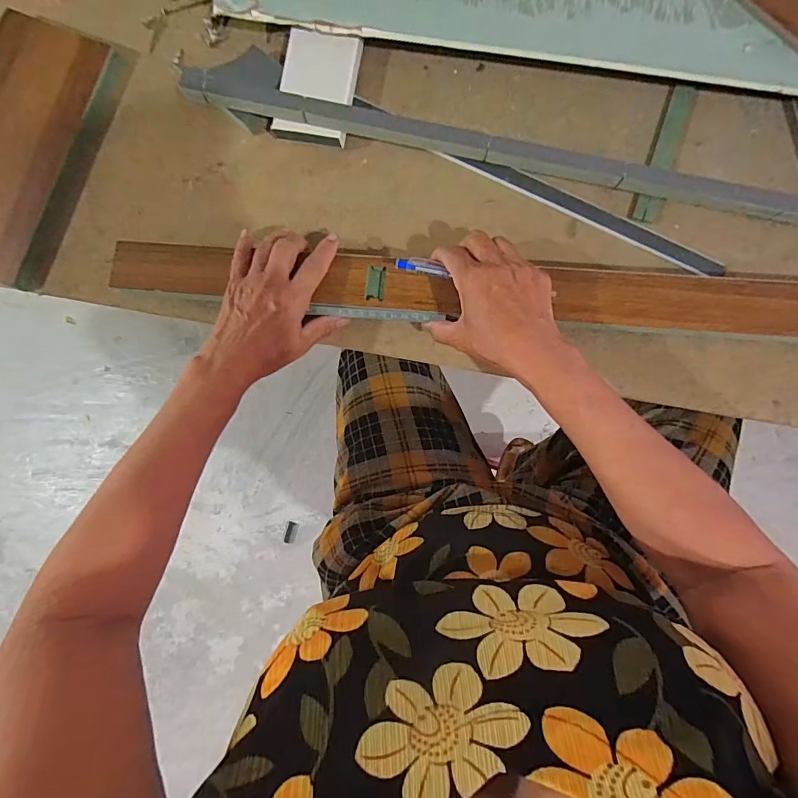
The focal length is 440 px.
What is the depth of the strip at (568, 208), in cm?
42.5
